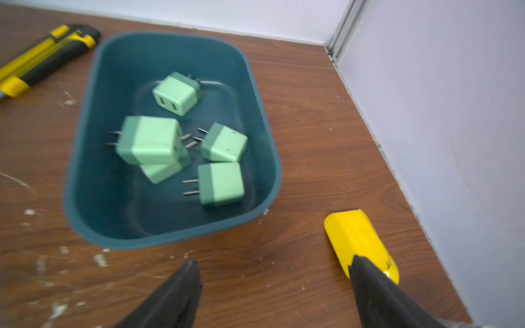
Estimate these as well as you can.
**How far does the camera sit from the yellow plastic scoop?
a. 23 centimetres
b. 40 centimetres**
a.

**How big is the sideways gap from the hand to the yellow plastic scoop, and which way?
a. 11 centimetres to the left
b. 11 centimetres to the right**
b.

